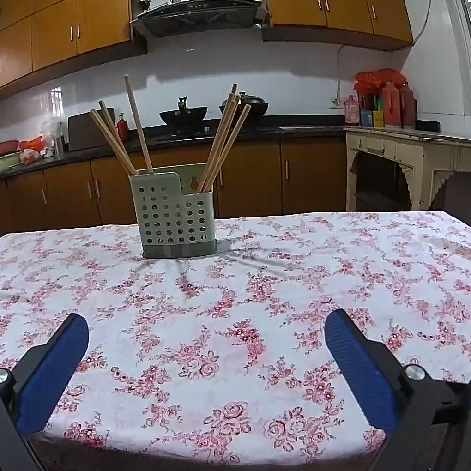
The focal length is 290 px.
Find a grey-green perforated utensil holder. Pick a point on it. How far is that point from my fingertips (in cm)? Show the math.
Where the fingertips would meet: at (209, 310), depth ≈ 12.9 cm
Grey-green perforated utensil holder: at (175, 218), depth ≈ 45.8 cm
Forward = object depth - fingertip depth = 45.8 - 12.9 = 32.9 cm
Right of the fingertips ≈ -5.2 cm
Down from the fingertips ≈ -5.8 cm
Distance = sqrt(forward^2 + right^2 + down^2) = sqrt(32.9^2 + (-5.2)^2 + (-5.8)^2) = 33.8 cm
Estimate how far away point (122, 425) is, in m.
0.19
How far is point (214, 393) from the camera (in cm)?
22.3
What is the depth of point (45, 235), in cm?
65.6
